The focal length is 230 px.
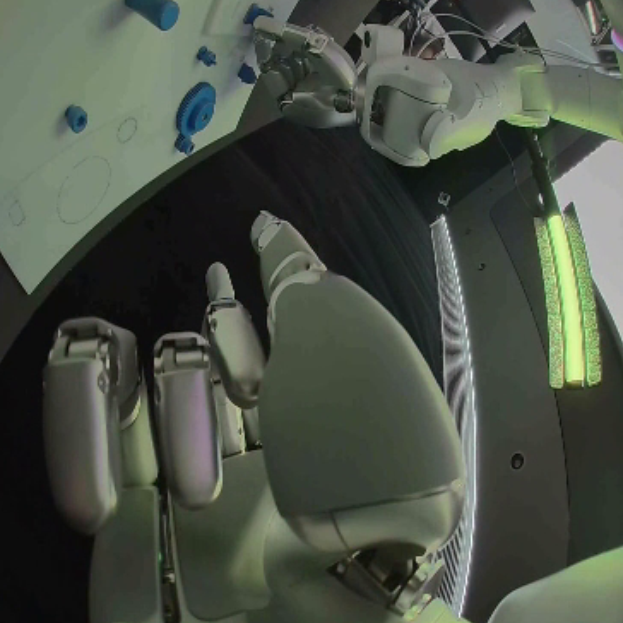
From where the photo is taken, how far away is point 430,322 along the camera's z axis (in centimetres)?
155.9

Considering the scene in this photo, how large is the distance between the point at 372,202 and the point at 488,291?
105.2 centimetres

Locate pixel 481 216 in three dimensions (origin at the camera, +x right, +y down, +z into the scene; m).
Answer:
(1.683, -0.729, 1.877)

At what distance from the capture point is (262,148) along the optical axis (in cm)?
82.3

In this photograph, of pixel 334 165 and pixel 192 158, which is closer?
pixel 192 158

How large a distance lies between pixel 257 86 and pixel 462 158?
2.56 metres

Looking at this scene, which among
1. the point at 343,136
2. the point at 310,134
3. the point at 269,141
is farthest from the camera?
the point at 343,136

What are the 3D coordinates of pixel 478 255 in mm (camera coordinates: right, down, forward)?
(1463, -380, 1726)

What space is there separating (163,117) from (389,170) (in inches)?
93.62

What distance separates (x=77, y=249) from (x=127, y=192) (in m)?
0.09

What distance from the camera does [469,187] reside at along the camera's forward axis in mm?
2127

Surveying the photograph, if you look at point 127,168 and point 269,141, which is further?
point 269,141

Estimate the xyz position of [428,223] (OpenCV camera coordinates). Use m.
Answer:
(1.412, -0.831, 2.522)

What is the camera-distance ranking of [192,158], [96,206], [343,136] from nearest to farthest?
[96,206] → [192,158] → [343,136]

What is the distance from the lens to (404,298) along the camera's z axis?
136.2 cm

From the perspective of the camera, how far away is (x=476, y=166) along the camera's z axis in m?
1.98

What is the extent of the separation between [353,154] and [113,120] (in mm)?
1707

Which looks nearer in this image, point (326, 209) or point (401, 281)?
point (326, 209)

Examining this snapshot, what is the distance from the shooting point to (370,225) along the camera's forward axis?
1.33 m

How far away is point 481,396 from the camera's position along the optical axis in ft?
3.94

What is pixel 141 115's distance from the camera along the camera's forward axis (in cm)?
16.0

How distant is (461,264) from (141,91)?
2280 mm

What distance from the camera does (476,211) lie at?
1.97 meters
